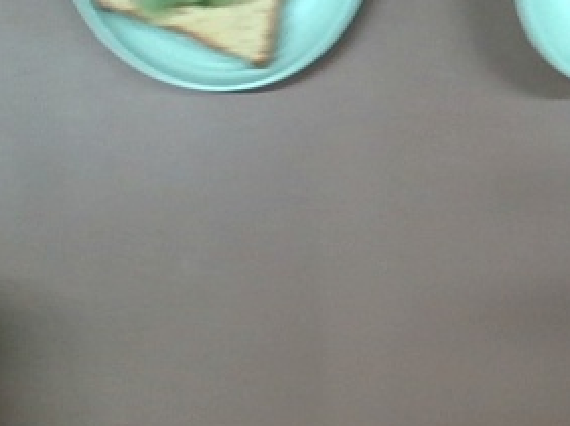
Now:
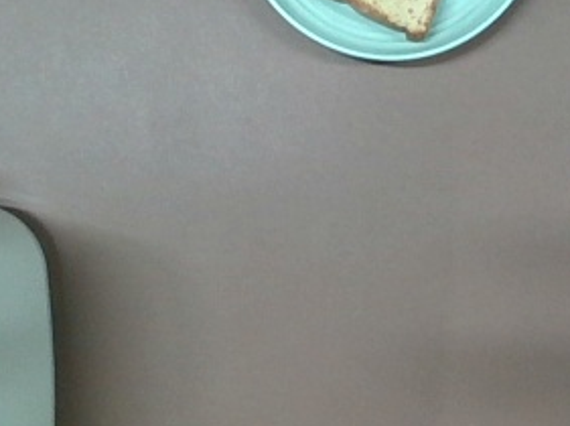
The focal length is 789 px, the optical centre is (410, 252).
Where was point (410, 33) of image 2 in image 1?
[252, 61]
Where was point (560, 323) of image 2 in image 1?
[432, 330]
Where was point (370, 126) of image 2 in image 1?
[226, 154]
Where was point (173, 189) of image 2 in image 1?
[44, 230]
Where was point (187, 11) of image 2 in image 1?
[37, 56]
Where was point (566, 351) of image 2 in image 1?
[440, 356]
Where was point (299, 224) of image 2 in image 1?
[168, 253]
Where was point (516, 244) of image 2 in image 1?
[380, 257]
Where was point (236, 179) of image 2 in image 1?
[103, 215]
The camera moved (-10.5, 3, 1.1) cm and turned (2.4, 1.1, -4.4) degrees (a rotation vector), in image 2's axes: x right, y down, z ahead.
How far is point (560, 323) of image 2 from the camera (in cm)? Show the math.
In image 1: (432, 330)
Lens distortion: small
With the camera's turn undone = (432, 330) rotated by (-2.4, -1.1, 4.4) degrees = (410, 364)
Parallax in x = 410 - 560 = -150 px
Pixels from centre = 410 - 410 = 0 px
Depth = (focal length * move right - pixels from centre * move ahead) / parallax = (789 * (-10.5) - 0 * 1.1) / (-150) = (-8284.5 - 0) / (-150) = -8284.5 / (-150) = 55.2 cm
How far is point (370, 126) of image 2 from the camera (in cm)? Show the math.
In image 1: (226, 154)
Lens distortion: small
With the camera's turn undone = (226, 154) rotated by (-2.4, -1.1, 4.4) degrees = (218, 173)
Parallax in x = 218 - 370 = -152 px
Pixels from centre = 218 - 410 = -192 px
Depth = (focal length * move right - pixels from centre * move ahead) / parallax = (789 * (-10.5) - (-192) * 1.1) / (-152) = (-8284.5 - (-211.2)) / (-152) = -8073.3 / (-152) = 53.1 cm
